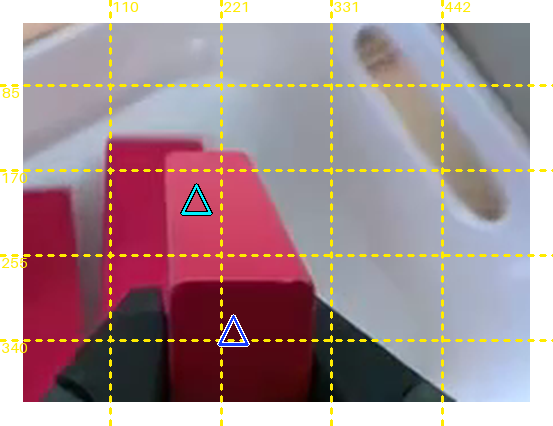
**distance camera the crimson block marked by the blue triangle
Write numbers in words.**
three inches

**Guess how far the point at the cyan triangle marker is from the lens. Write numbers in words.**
four inches

